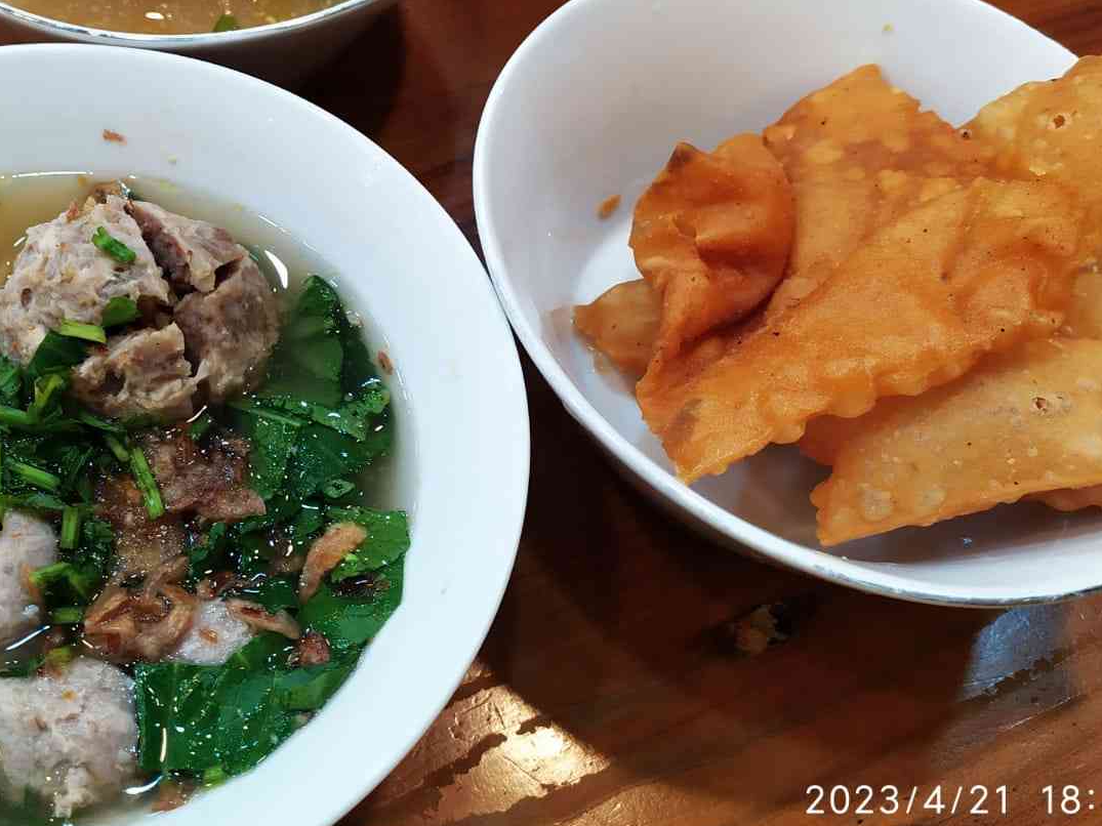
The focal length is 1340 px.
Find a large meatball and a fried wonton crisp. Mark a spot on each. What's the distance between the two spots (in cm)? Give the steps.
Large meatball: at (168, 292), depth ≈ 27.3 cm
Fried wonton crisp: at (884, 322), depth ≈ 25.5 cm
Gap in the image plane ≈ 13.9 cm
Depth gap = 27.3 - 25.5 = 1.8 cm
Distance = √(gap in the image plane² + depth gap²) = √(13.9² + 1.8²) = 14.0 cm
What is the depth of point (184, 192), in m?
0.300
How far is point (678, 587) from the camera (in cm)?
28.3
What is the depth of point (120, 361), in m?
0.263
